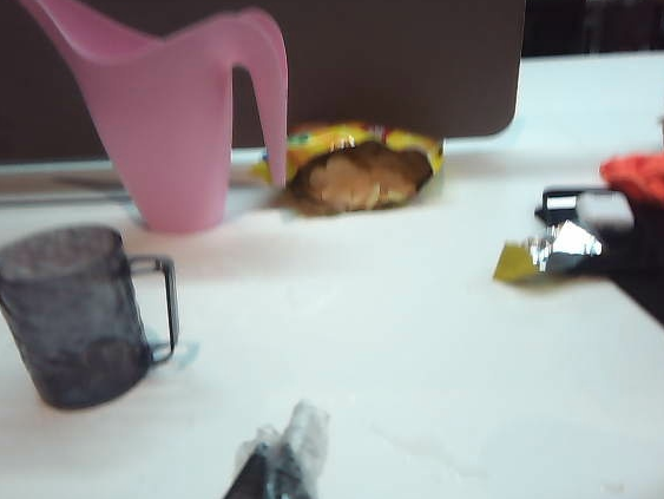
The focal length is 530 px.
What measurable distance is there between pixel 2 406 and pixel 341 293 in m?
0.25

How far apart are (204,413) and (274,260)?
0.20m

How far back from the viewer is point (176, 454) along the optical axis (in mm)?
302

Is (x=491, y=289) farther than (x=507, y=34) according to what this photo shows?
No

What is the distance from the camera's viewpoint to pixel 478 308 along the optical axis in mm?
413

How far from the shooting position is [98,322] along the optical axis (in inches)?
12.32

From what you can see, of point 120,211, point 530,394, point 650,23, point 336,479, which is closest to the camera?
point 336,479

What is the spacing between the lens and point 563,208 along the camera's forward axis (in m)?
0.53

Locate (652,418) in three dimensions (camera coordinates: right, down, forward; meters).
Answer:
(0.180, 0.095, 0.305)

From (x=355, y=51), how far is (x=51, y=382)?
51.3 cm

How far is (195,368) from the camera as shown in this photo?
1.213 ft

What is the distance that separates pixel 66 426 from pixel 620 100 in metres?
0.98

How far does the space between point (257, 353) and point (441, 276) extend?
173 millimetres

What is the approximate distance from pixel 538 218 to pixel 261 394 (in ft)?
1.15

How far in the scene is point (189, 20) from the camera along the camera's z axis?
65.9 centimetres

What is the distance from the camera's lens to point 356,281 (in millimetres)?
461

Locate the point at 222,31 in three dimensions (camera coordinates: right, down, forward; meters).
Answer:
(-0.094, -0.188, 0.460)

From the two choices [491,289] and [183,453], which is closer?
[183,453]

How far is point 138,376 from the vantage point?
35.1cm

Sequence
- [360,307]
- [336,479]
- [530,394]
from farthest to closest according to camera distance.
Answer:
[360,307] → [530,394] → [336,479]

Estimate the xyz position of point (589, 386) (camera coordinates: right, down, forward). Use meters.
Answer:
(0.156, 0.083, 0.331)

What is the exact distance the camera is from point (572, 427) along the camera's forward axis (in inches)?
11.91

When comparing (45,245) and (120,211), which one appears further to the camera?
(120,211)
